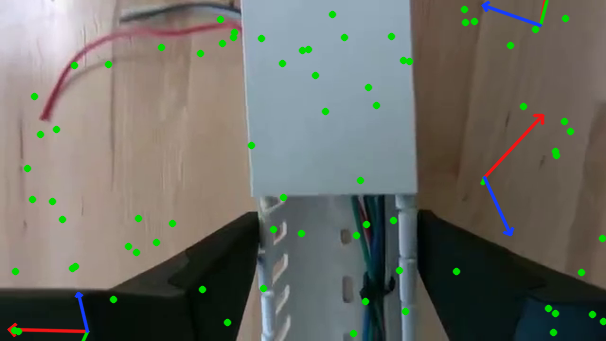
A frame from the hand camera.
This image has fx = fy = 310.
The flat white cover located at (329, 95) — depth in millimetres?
Approximately 86 mm.
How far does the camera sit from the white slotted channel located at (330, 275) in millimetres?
Approximately 129 mm.
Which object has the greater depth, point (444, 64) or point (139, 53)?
Point (139, 53).
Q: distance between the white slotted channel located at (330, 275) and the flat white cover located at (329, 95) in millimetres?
Approximately 78 mm.
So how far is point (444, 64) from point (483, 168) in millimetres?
Approximately 44 mm.
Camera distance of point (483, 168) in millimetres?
Approximately 123 mm.
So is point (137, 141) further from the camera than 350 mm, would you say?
No.
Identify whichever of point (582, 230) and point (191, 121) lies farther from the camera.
Point (191, 121).
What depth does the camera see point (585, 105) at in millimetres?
Approximately 113 mm.
